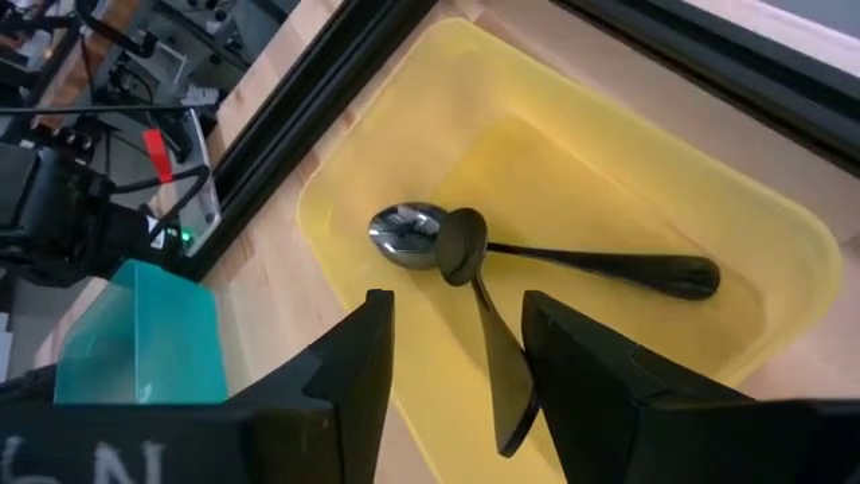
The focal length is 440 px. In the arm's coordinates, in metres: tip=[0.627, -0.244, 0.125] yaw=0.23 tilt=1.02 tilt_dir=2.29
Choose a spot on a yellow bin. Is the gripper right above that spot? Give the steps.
Yellow bin: at (481, 135)
Spot straight below the gripper: (599, 375)
Offset right in the picture ≈ -0.038 m
Offset up in the picture ≈ 0.138 m
Picture right, in the arm's axes = (cos(yaw), sin(yaw)) = (cos(0.23), sin(0.23)) = (0.974, 0.228)
Picture up, in the arm's axes = (-sin(yaw), cos(yaw)) = (-0.228, 0.974)
Move = offset right × picture right + offset up × picture up = -0.038 × (0.974, 0.228) + 0.138 × (-0.228, 0.974) = (-0.068, 0.126) m
Goal = tip + move = (0.627, -0.244) + (-0.068, 0.126) = (0.559, -0.118) m
Distance to move = √((-0.068)² + 0.126²) = 0.143 m
Lined up (within 0.02 m)? 0.143 ≥ 0.02, so no
